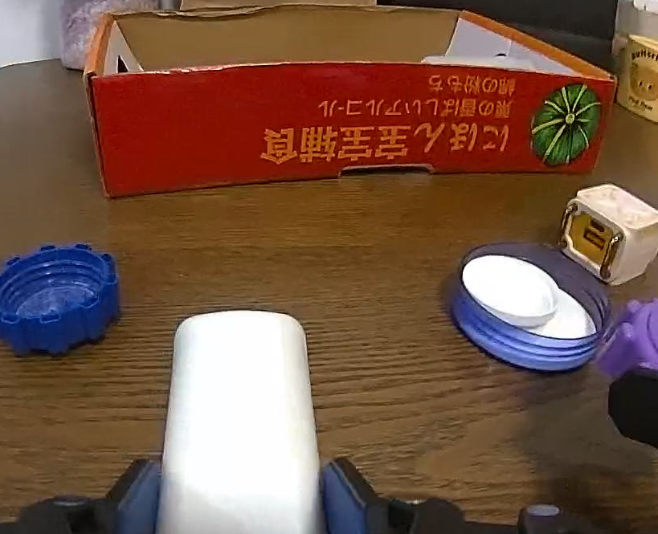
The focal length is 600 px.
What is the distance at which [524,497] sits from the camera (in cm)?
16.8

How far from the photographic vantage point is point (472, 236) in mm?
300

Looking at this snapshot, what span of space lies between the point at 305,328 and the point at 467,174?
188 mm

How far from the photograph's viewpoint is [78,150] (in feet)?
1.218

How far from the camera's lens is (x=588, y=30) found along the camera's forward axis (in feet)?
1.885

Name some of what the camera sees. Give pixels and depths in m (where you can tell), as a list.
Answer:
- white charger cube (612, 234): 0.264 m
- dark blue cap (50, 302)
- white oblong case (239, 434): 0.148 m
- red cardboard box (343, 129): 0.325 m
- white insert (528, 306): 0.219 m

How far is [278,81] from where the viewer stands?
29.8 centimetres

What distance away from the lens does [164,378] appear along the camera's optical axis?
0.199 m

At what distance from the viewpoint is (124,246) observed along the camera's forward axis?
0.890ft

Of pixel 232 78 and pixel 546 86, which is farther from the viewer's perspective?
pixel 546 86

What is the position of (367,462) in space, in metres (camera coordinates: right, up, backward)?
(0.013, -0.059, -0.177)

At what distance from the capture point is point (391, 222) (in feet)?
1.005

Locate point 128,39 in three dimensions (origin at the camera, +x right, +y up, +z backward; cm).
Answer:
(-16.3, 19.7, -46.4)

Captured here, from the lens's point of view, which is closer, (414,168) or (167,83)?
(167,83)

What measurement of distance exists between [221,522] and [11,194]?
10.58 inches

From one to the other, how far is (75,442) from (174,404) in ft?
0.136

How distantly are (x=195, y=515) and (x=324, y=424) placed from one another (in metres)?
0.069

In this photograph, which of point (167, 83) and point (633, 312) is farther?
point (167, 83)
